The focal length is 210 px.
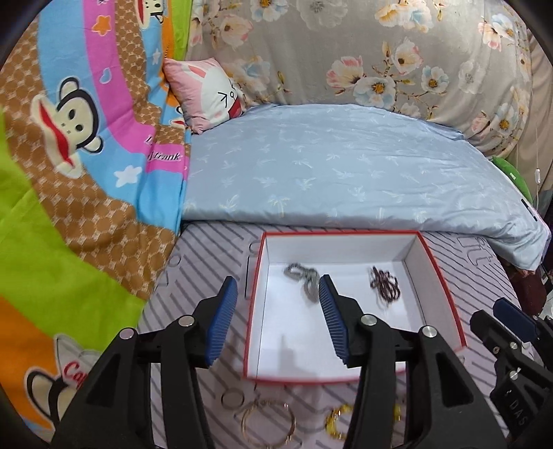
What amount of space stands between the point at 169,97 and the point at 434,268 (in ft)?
3.05

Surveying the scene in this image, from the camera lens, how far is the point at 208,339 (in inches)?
2.67

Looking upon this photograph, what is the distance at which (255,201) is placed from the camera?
373 millimetres

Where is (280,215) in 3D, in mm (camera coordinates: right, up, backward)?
(6, 15, -355)

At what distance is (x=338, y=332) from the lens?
0.08 meters

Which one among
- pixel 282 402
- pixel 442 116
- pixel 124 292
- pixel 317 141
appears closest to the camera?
pixel 282 402

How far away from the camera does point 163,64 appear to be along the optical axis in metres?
0.53

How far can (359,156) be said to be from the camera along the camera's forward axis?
1.685 feet

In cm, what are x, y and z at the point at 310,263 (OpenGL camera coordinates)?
(5.0, -5.7, -30.8)

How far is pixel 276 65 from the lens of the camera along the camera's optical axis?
786 mm

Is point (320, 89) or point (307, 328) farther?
point (320, 89)

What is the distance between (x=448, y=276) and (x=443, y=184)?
28.7 cm

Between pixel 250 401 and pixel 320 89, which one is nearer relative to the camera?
pixel 250 401

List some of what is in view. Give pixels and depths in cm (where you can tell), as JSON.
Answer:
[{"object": "silver watch", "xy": [308, 278], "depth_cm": 28.3}, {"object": "dark bead bracelet", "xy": [385, 287]}, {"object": "box", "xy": [423, 276], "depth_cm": 23.9}, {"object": "thin gold hoop", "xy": [268, 425]}]

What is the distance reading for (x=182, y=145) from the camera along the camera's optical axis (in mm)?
497

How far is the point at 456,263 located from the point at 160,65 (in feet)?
3.22

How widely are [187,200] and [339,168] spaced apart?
1.100 ft

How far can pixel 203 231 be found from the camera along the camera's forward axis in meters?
0.37
